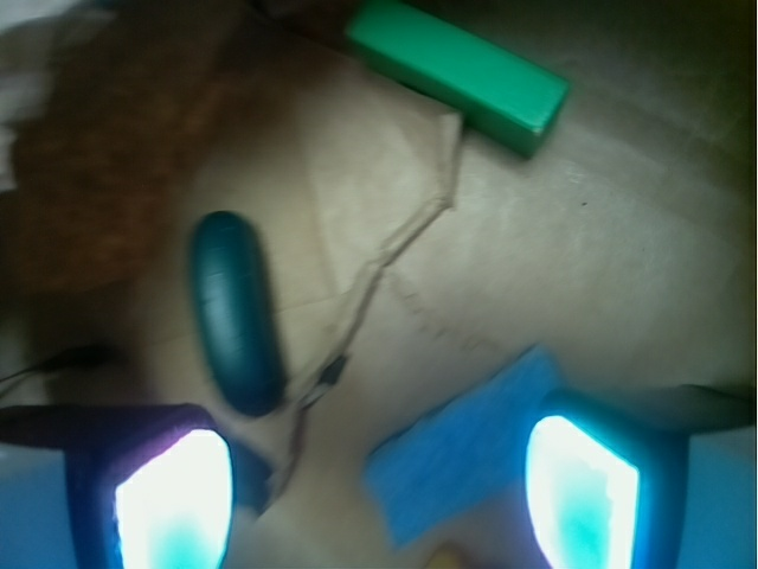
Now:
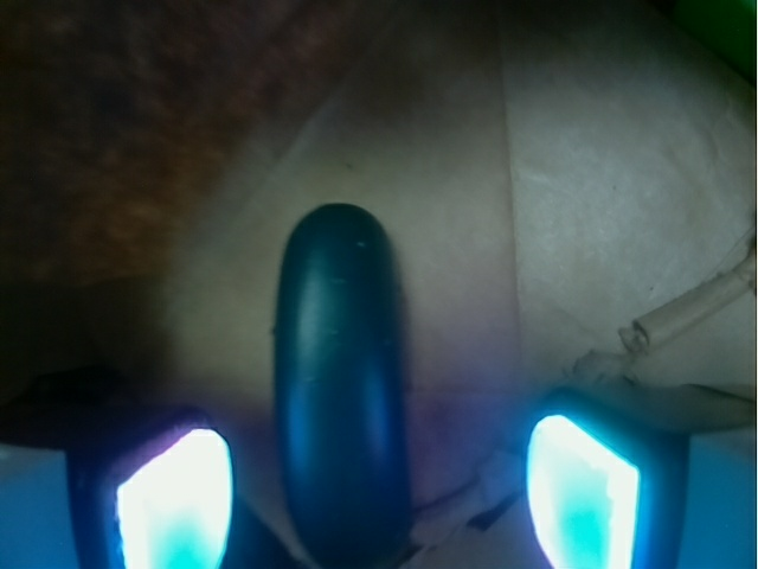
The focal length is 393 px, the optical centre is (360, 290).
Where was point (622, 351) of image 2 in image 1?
[385, 258]
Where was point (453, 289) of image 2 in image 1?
[294, 247]
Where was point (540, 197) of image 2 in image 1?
[327, 186]
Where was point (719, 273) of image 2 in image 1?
[427, 201]
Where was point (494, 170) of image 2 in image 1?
[302, 177]
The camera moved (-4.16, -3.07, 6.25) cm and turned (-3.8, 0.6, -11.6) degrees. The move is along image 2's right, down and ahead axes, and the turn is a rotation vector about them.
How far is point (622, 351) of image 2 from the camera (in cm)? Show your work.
Match in image 1: (385, 258)
Lens distortion: too large to triangulate
Estimated depth ≈ 7.5 cm
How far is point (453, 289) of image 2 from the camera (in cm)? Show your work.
Match in image 1: (294, 247)
Lens distortion: small
Without the rotation = (294, 247) rotated by (3.8, -0.6, 11.6) degrees = (302, 207)
Shift in x = 302 - 453 = -151 px
Pixels from centre = 302 - 360 = -58 px
Depth = (focal length × move right - pixels from centre × move ahead) / shift = (393 × (-4.16) - (-58) × 6.25) / (-151) = (-1634.88 - (-362.5)) / (-151) = -1272.38 / (-151) = 8.4 cm
